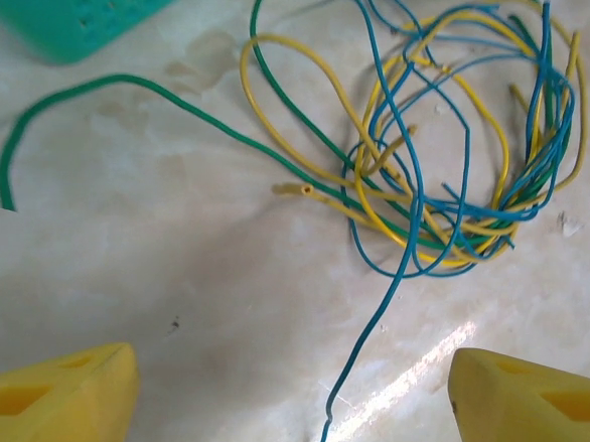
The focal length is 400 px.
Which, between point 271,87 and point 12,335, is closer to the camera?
point 12,335

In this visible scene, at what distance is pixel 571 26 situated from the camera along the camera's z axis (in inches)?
10.19

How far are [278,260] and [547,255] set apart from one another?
148mm

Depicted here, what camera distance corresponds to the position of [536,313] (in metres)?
0.20

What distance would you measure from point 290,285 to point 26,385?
118mm

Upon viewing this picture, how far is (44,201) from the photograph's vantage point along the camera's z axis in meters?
0.16

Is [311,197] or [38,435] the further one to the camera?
[311,197]

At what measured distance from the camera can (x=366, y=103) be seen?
0.690ft

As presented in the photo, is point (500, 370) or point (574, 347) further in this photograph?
point (574, 347)

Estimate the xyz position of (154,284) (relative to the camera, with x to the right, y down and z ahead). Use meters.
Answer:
(-0.059, 0.027, 0.167)

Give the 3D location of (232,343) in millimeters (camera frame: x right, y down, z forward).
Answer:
(-27, 52, 168)

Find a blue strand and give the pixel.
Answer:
(376, 317)

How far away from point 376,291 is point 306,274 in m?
0.04

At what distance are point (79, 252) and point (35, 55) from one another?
9.3 cm

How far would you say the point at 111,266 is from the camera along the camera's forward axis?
0.16m

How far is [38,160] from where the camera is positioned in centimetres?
16.7

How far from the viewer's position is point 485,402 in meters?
0.08

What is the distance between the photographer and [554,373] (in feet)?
0.26
